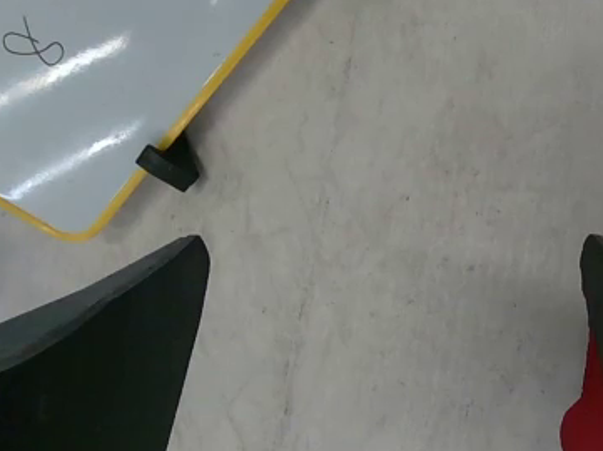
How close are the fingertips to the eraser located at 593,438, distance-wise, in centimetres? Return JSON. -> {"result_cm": 10.0}
